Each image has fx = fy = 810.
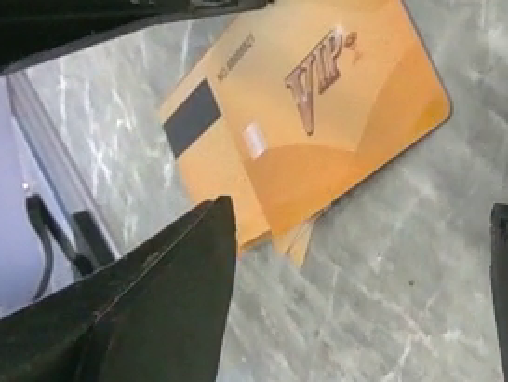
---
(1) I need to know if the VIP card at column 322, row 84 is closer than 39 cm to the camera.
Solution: yes
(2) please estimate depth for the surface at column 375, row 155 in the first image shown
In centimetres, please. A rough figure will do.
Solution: 18 cm
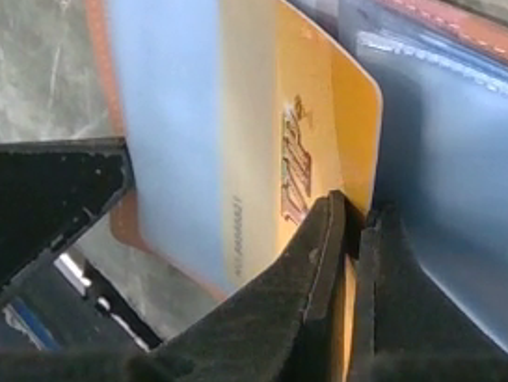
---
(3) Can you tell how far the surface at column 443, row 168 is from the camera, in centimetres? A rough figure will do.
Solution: 14 cm
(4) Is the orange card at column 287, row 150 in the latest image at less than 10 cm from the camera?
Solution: no
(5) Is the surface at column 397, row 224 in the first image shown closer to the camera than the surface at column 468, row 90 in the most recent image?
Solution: no
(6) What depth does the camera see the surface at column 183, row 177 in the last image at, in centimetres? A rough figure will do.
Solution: 20 cm
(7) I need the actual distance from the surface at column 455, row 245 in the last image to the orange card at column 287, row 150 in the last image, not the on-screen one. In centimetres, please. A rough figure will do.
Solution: 4 cm
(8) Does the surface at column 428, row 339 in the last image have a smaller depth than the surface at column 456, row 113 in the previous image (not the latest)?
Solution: yes
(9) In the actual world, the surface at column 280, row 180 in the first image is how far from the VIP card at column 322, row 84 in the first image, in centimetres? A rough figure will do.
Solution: 4 cm
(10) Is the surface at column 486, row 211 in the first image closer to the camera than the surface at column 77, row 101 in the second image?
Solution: yes
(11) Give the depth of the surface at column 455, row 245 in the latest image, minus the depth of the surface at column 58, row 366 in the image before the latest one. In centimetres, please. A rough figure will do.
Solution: 6 cm
